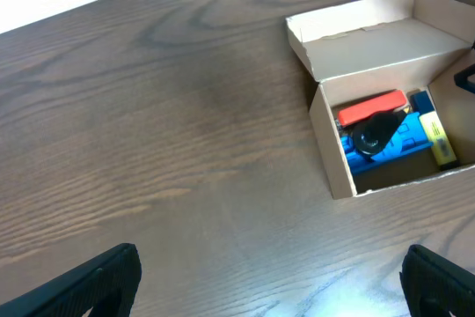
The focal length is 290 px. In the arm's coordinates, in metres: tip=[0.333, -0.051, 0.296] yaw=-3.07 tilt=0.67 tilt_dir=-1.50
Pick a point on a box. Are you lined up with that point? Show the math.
Box: at (375, 47)
Where the gripper would land if lowered vertically: (267, 230)
Offset right in the image ~ 0.140 m
Offset up in the image ~ 0.238 m
Image right, in the arm's axes = (cos(yaw), sin(yaw)) = (cos(-3.07), sin(-3.07)) = (-0.997, -0.072)
Image up, in the arm's axes = (-sin(yaw), cos(yaw)) = (0.072, -0.997)
Move = offset right * image right + offset up * image up = 0.140 * (-0.997, -0.072) + 0.238 * (0.072, -0.997) = (-0.122, -0.247) m
Target = tip + move = (0.333, -0.051) + (-0.122, -0.247) = (0.211, -0.298) m
Length of the move = sqrt((-0.122)**2 + (-0.247)**2) = 0.275 m
Lined up (within 0.02 m)? 0.275 >= 0.02, so no
